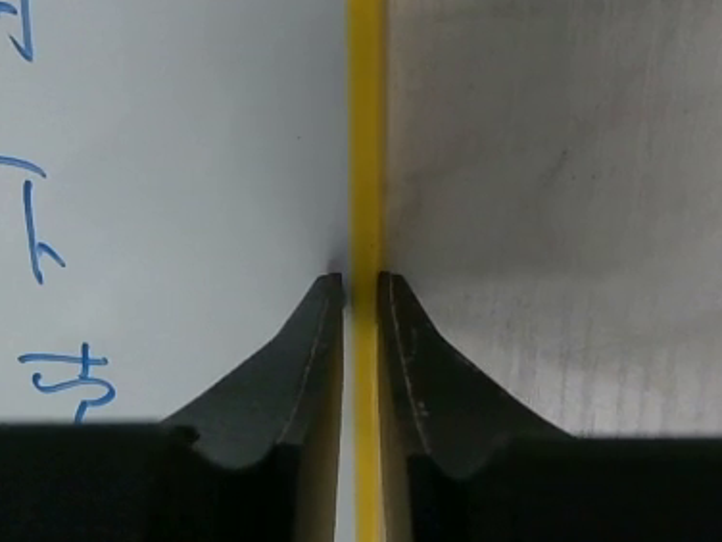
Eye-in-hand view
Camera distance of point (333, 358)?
approximately 118 mm
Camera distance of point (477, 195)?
approximately 138 mm
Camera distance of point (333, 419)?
approximately 121 mm
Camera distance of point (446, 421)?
approximately 79 mm
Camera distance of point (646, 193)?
approximately 127 mm
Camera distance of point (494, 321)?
approximately 149 mm
